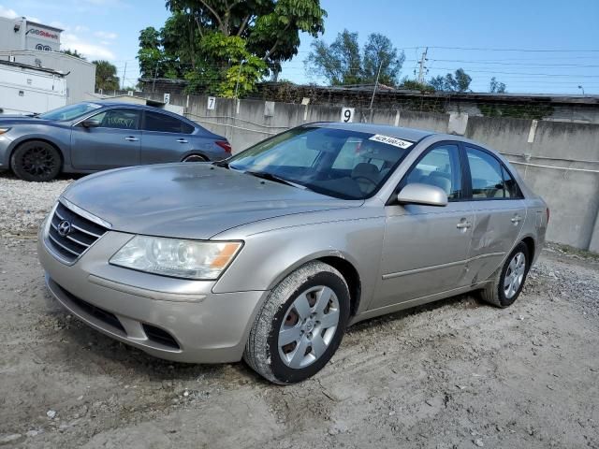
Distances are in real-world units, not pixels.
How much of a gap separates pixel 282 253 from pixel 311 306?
1.42 feet

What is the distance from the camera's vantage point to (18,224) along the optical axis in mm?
5848

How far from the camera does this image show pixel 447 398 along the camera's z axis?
10.6 feet

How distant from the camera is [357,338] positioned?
389 cm

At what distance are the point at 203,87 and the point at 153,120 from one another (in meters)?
12.3

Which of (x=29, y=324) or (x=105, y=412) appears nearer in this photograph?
(x=105, y=412)

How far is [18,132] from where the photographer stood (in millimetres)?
7824

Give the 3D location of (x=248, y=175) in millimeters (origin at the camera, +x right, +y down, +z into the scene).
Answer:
(-372, -358, 3836)

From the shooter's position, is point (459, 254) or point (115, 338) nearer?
point (115, 338)

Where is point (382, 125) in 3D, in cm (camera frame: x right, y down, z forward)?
(69, -82, 438)

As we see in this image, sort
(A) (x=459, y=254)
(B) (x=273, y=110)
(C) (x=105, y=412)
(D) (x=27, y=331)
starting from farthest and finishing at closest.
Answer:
(B) (x=273, y=110) → (A) (x=459, y=254) → (D) (x=27, y=331) → (C) (x=105, y=412)

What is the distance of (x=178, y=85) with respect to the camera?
23672 mm

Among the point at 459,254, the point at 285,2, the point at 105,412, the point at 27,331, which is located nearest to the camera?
the point at 105,412

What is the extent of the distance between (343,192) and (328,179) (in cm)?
22

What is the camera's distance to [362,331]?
4027 mm

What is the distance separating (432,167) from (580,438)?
1989 millimetres

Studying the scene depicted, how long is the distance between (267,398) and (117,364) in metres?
0.90

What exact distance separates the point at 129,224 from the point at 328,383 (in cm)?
149

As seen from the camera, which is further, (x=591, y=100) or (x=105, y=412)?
(x=591, y=100)

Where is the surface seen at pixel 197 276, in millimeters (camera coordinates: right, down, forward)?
(-501, 256, 2598)

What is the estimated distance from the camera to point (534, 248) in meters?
5.32

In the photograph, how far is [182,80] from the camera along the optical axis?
76.4ft

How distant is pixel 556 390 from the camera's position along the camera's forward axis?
354 centimetres
